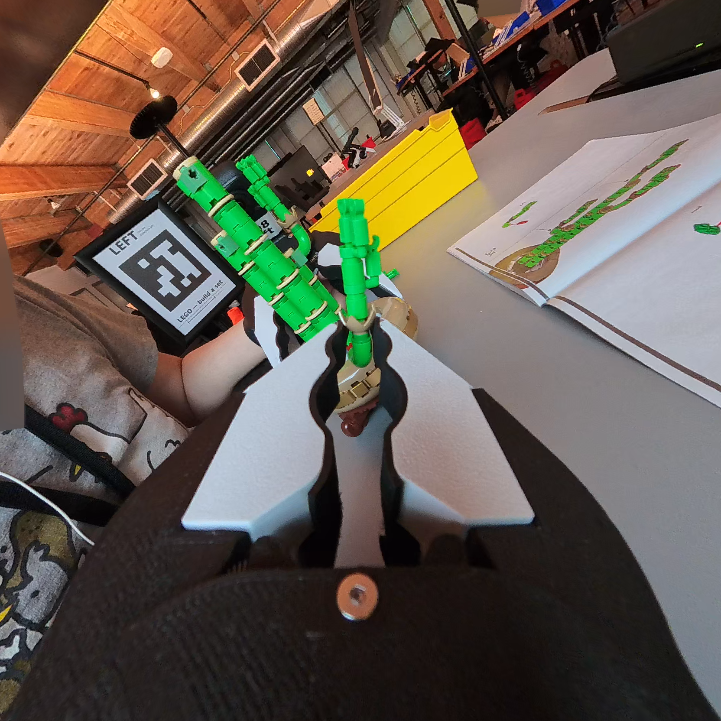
Relative to the camera, the point at <282, 452> is deeper than the point at <406, 587> by 1.0 in.
The shoot at <355, 261> lies at roughly 4.7 in from the camera.
The camera sees the point at <579, 274> at a depth of 8.4 in.
The Euclidean distance from the point at <395, 333> to the shoot at <355, 261> measures 1.1 in.
Checking the point at <306, 409> against the point at <395, 333>, the one with less depth is the point at <306, 409>.
Relative to the camera, the point at <14, 77> sits at a depth of 92.7 in.
